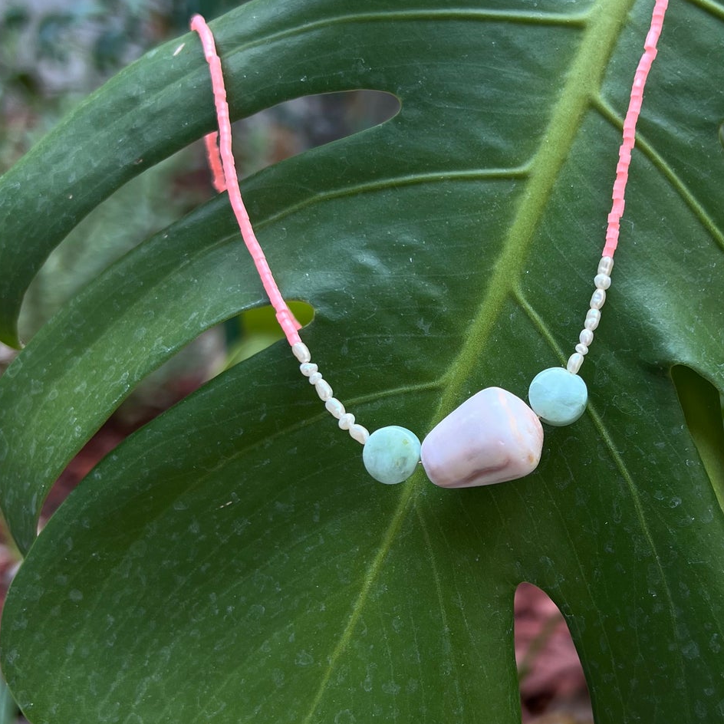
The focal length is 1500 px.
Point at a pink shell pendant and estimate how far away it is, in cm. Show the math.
Pixel: (483, 442)
Edges: (424, 468), (539, 419)
Size in the image = √((539 − 424)² + (468 − 419)²) = 125 px
True size ≈ 2.2 cm
Distance from the camera = focal length × true size ÷ size in the image = 1500 × 2.2 ÷ 125 = 26.4 cm
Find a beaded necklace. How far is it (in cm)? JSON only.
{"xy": [492, 410], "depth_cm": 26.8}
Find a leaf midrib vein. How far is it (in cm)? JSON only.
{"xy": [521, 235], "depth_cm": 29.2}
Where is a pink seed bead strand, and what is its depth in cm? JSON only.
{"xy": [630, 126], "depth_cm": 28.8}
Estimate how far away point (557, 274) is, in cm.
29.0
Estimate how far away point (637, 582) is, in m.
0.282
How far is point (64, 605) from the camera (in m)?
0.281
